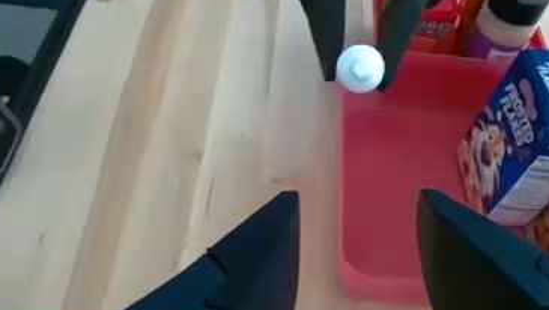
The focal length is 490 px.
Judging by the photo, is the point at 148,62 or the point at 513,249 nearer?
the point at 513,249

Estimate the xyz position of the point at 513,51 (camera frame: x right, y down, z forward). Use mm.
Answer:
(197, -85, 383)

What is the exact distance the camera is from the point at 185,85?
437 mm

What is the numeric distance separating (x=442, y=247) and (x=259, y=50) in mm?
394

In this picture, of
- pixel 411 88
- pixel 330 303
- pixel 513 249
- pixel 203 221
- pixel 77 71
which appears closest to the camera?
pixel 513 249

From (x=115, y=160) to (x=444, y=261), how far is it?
34.3cm

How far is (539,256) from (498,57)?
366mm

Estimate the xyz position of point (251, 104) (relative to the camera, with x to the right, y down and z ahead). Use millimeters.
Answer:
(-18, -44, 427)

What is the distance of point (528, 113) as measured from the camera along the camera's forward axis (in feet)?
0.96

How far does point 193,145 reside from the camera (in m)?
0.40

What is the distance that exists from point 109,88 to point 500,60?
333 mm

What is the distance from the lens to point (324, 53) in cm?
20.8

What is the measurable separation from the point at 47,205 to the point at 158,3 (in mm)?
226

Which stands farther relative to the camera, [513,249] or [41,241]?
[41,241]

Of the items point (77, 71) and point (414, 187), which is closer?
point (414, 187)

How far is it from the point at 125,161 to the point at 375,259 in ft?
0.67

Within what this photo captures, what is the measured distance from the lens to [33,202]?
0.37 metres

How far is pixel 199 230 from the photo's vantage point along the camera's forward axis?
1.194ft

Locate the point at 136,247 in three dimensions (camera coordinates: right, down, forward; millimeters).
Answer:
(-95, 64, 356)

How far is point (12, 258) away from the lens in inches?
13.78

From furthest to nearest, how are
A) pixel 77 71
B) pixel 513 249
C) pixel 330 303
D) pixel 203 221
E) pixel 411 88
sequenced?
1. pixel 77 71
2. pixel 411 88
3. pixel 203 221
4. pixel 330 303
5. pixel 513 249

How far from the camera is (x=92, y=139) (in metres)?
0.40

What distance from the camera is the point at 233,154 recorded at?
1.312 ft
